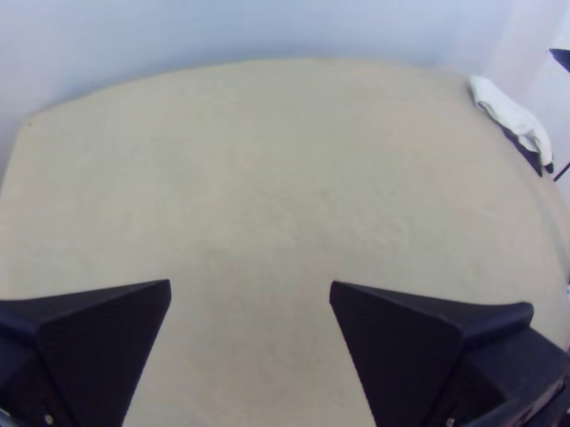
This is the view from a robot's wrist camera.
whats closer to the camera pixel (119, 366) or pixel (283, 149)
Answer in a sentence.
That's pixel (119, 366).
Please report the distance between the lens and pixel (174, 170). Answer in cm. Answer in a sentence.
It's roughly 29.2 centimeters from the lens.
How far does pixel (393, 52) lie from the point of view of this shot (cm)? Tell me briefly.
59.8 centimeters.
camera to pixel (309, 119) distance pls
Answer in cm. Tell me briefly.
Roughly 37.5 centimeters.
